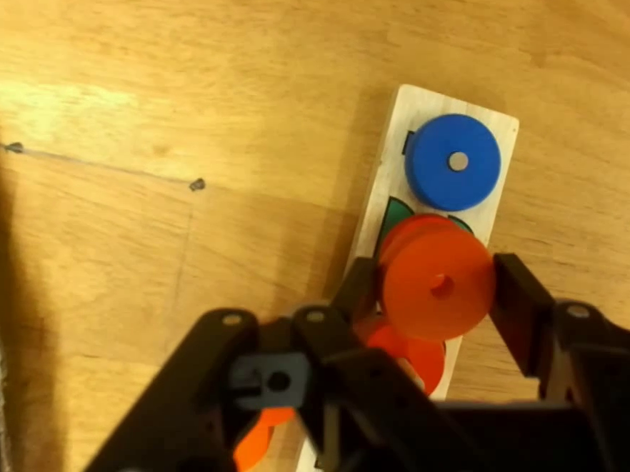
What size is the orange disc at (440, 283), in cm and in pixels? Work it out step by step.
True span ≈ 3.4 cm
Edge pixels: (383, 286), (495, 282)
Span in the image = √((495 - 383)² + (286 - 282)²) = 112 px
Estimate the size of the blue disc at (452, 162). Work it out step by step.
True span ≈ 3.7 cm
Edge pixels: (452, 114), (452, 211)
Span in the image = 211 - 114 = 97 px
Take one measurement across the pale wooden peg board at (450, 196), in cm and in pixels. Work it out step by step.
True span ≈ 5.3 cm
Edge pixels: (373, 174), (496, 210)
Span in the image = √((496 - 373)² + (210 - 174)²) = 128 px
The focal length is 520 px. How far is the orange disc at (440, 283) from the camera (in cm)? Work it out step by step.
Depth = focal length × true span / span in the image = 520 × 3.4 / 112 = 15.8 cm
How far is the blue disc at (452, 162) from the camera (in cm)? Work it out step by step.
Depth = focal length × true span / span in the image = 520 × 3.7 / 97 = 19.8 cm
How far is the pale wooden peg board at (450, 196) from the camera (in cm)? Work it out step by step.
Depth = focal length × true span / span in the image = 520 × 5.3 / 128 = 21.5 cm
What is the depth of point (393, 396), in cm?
8.9
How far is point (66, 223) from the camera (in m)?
0.20
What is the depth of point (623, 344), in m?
0.12
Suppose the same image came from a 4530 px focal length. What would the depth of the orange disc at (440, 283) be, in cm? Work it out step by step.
Depth = focal length × true span / span in the image = 4530 × 3.4 / 112 = 137.5 cm
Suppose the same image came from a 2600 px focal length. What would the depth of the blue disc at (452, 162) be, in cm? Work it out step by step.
Depth = focal length × true span / span in the image = 2600 × 3.7 / 97 = 99.2 cm
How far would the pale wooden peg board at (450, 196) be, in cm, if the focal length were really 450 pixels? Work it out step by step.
Depth = focal length × true span / span in the image = 450 × 5.3 / 128 = 18.6 cm
